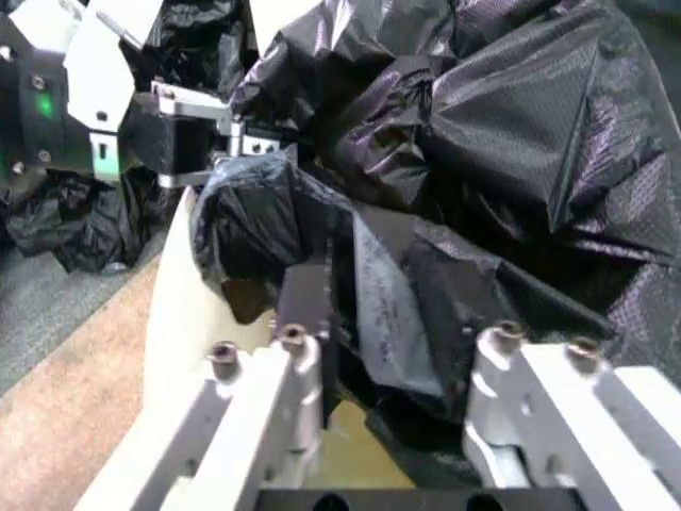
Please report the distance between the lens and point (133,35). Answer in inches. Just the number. 7.5
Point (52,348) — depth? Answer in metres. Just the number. 0.671
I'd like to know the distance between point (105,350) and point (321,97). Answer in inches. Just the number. 25.3
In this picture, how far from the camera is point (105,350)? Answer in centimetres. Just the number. 65.4
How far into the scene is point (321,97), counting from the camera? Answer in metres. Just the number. 0.225
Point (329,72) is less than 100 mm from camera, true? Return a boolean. false
